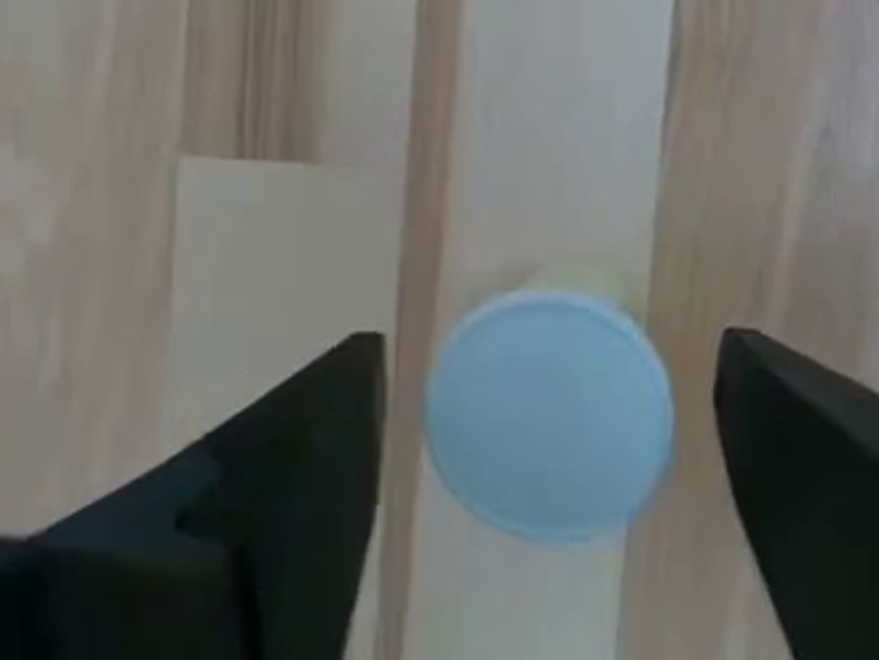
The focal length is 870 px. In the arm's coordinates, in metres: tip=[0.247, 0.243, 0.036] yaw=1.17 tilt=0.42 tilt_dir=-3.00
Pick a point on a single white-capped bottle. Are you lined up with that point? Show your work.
Single white-capped bottle: at (543, 415)
Where the gripper would land: (563, 368)
Gap right in the image ≈ 0.000 m
Gap up in the image ≈ -0.001 m
Image right, in the arm's axes = (cos(yaw), sin(yaw)) = (cos(1.17), sin(1.17)) = (0.390, 0.921)
Image up, in the arm's axes = (-sin(yaw), cos(yaw)) = (-0.921, 0.390)
Move = gap right * image right + gap up * image up = 0.000 * (0.390, 0.921) + (-0.001) * (-0.921, 0.390) = (0.001, 0.000) m
Goal = tip + move = (0.247, 0.243) + (0.001, 0.000) = (0.248, 0.243) m
Length of the move = sqrt(0.001^2 + 0.000^2) = 0.001 m
Lined up (within 0.02 m)? 0.001 < 0.02, so yes
